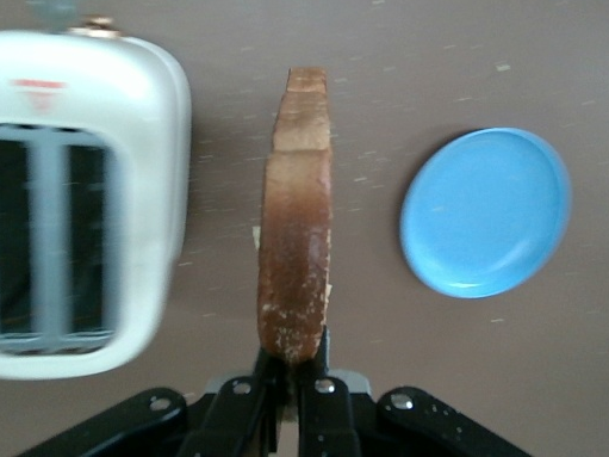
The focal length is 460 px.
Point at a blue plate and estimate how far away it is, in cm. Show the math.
Location: (488, 203)
Edge pixels: (485, 130), (485, 296)
Apparent size = 296 - 130 = 166 px
Actual size ≈ 19.4 cm
Depth = focal length × actual size / apparent size = 460 × 19.4 / 166 = 53.8 cm
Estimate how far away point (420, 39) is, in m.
0.464
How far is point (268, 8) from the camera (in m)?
0.424
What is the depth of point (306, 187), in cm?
11.9
